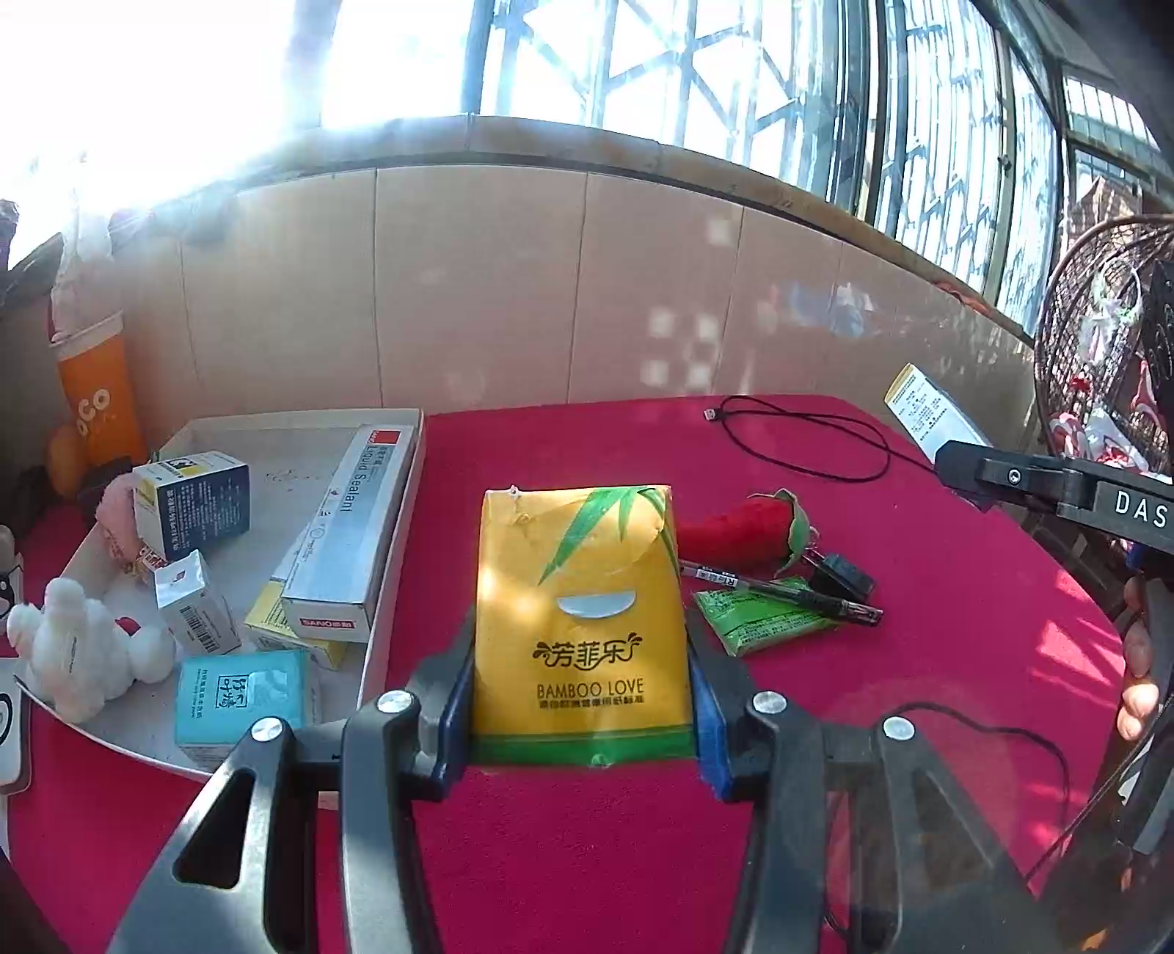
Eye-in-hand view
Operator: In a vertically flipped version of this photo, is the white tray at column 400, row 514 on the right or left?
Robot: left
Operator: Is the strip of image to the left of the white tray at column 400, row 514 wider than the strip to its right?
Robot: no
